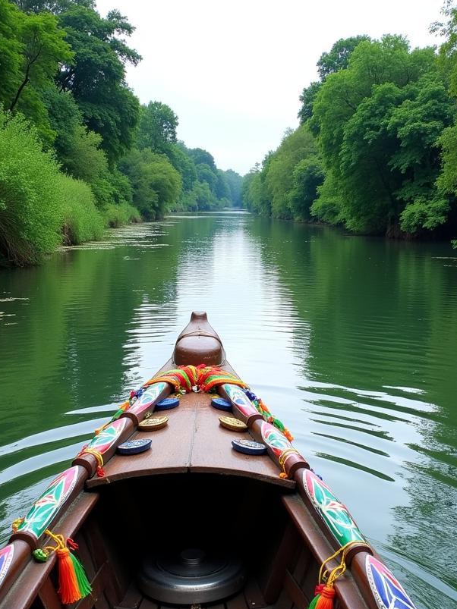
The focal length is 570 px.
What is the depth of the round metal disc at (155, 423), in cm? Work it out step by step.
Edge pixels: (138, 424), (167, 423)
Actual size ≈ 18.4 cm
Size in the image = √((167 − 138)² + (424 − 423)²) = 29 px
Distance from the camera = focal length × actual size ÷ size in the image = 570 × 18.4 ÷ 29 = 361.7 cm
